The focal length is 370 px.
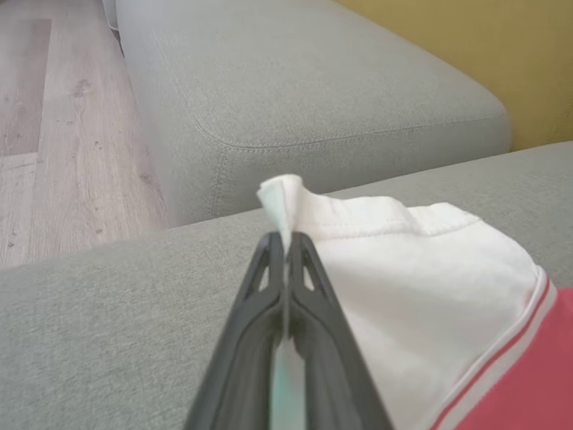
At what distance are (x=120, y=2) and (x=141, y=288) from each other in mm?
1121

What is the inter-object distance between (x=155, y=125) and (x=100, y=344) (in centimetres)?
48.3

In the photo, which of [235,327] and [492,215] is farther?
[492,215]

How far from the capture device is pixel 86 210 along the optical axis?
785 millimetres

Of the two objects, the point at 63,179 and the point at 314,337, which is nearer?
the point at 314,337

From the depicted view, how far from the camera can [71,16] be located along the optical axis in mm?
1746

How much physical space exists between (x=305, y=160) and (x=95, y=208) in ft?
1.843

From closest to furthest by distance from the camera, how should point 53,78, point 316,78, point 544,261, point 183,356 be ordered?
point 183,356 → point 544,261 → point 316,78 → point 53,78

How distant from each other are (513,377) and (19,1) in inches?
101.06

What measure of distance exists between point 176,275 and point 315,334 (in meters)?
0.182

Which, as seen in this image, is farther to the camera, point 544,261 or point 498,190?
point 498,190

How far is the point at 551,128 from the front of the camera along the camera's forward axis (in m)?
0.632

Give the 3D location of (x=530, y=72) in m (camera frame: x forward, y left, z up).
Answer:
(0.626, -0.425, 0.249)

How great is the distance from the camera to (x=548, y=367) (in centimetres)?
19.1

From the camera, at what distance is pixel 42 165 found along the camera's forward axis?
87.7 cm

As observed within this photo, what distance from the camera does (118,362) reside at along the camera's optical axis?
0.607ft

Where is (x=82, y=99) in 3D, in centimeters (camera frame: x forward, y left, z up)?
(114.5, 65.4, 37.0)

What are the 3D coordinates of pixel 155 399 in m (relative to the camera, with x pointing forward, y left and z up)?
(0.171, 0.063, -0.088)

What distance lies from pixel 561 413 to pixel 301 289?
0.180 metres

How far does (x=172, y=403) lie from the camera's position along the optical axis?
17.0cm

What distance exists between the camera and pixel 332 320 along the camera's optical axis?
0.075 m

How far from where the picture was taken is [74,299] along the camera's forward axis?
0.218 meters

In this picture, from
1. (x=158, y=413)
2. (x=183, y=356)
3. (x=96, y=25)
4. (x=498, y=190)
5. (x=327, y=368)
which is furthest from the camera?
(x=96, y=25)
